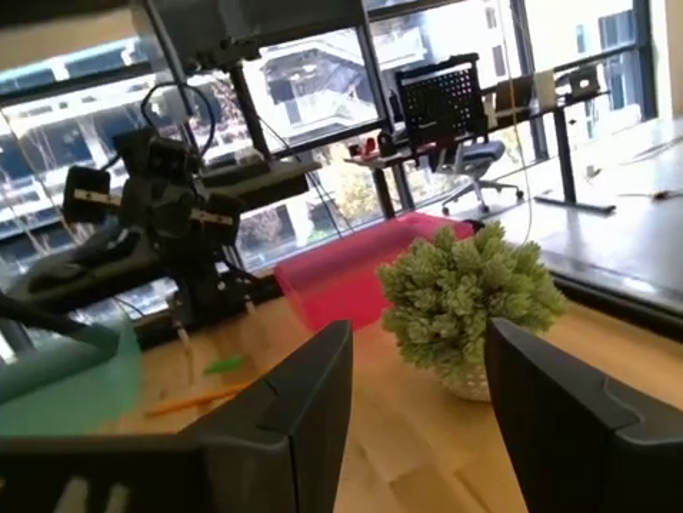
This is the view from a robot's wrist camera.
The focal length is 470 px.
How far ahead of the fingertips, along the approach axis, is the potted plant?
8.8 inches forward.

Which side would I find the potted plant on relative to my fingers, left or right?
It's right for the potted plant.

